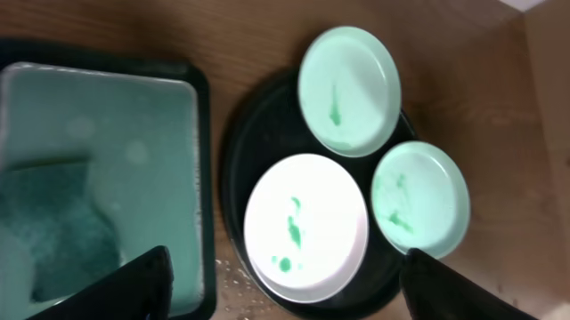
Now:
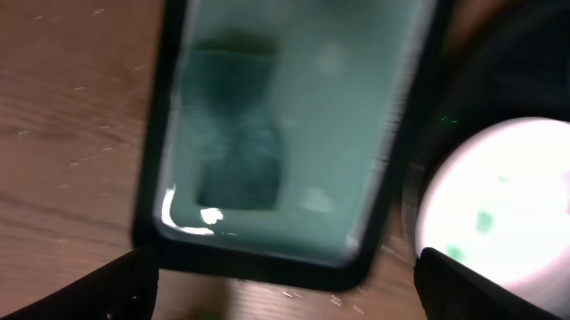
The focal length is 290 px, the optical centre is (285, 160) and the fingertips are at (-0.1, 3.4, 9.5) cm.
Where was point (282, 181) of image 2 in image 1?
[119, 253]
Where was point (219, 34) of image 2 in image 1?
[31, 155]
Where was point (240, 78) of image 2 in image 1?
[58, 183]
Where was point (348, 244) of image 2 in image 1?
[199, 287]
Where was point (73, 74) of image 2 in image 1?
out of view
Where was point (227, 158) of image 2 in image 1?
[59, 250]
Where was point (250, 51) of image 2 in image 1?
[64, 161]
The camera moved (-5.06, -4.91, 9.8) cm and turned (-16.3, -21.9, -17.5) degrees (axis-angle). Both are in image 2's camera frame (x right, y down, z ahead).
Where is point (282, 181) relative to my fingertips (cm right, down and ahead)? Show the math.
Same point in image 1: (119, 253)
Lens distortion: small
Corrected for the turn = (119, 253) rotated by (16.3, 21.9, 17.5) degrees = (241, 132)
Disparity in y = 132 - 181 = -49 px
Pixels from centre = 132 - 160 = -28 px
Depth = (focal length * move down - pixels from centre * move ahead) / disparity = (290 * (-4.91) - (-28) * 9.8) / (-49) = (-1423.9 - (-274.4)) / (-49) = -1149.5 / (-49) = 23.5 cm
Right of the camera = (x - centre x) * depth / focal length = (282 - 285) * 23.5 / 290 = -0.2 cm
Down from the camera = (y - centre y) * depth / focal length = (181 - 160) * 23.5 / 290 = 1.7 cm
From the fingertips = (right, down, depth) - fingertips = (-0.2, 1.7, 23.5) - (-0.1, 3.4, 9.5) = (-0.1, -1.7, 14.0) cm
Is that point where the fingertips would close? no
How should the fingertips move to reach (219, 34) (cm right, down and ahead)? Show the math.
Same point in image 1: (31, 155)
Lens distortion: small, but the point shifts too little to triangulate reliably
Depth: about 20.9 cm
Right of the camera = (x - centre x) * depth / focal length = (219 - 285) * 20.9 / 290 = -4.8 cm
Down from the camera = (y - centre y) * depth / focal length = (34 - 160) * 20.9 / 290 = -9.1 cm
From the fingertips = (right, down, depth) - fingertips = (-4.8, -9.1, 20.9) - (-0.1, 3.4, 9.5) = (-4.7, -12.5, 11.4) cm
Is that point where the fingertips would close? no
